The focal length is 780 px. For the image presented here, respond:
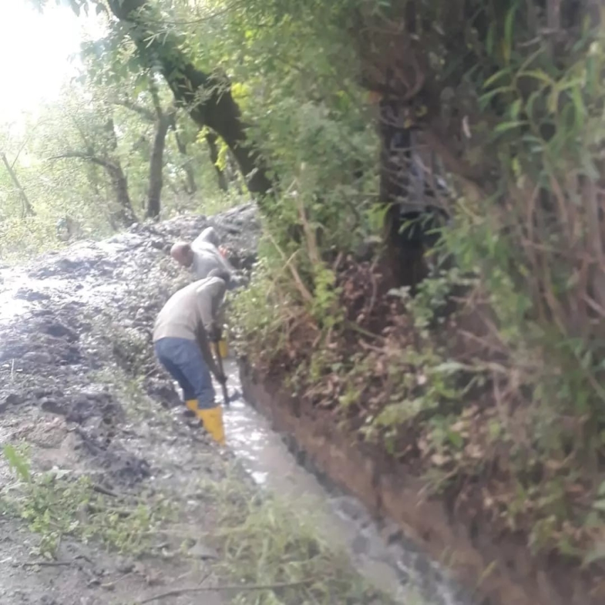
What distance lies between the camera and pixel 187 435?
687 cm

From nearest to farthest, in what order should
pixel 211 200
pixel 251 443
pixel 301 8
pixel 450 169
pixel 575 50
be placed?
pixel 575 50
pixel 450 169
pixel 301 8
pixel 251 443
pixel 211 200

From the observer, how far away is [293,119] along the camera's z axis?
5.88m

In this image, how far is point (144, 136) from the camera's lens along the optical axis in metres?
15.5

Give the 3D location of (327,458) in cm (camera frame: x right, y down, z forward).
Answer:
(21, 127, 633)

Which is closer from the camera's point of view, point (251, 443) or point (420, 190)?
point (420, 190)

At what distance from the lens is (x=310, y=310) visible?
264 inches

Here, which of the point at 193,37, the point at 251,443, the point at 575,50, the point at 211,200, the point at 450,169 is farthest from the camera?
the point at 211,200

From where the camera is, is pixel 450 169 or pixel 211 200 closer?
pixel 450 169

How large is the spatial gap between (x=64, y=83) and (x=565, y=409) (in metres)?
11.2

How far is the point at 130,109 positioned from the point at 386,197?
371 inches

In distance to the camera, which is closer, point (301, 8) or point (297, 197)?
point (301, 8)

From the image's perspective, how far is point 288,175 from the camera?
6738mm

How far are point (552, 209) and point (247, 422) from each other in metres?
5.17

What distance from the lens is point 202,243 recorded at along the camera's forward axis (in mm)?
9406

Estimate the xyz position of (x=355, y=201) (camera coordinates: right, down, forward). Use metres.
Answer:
(0.43, -0.82, 6.29)

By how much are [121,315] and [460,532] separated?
5897mm

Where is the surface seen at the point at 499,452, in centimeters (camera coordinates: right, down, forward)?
(105, 80, 416)

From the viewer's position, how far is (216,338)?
8234mm

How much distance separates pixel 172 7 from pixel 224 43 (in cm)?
90

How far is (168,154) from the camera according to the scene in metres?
15.9

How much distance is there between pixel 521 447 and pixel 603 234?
1.32 meters

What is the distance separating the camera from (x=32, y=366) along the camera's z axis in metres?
6.77
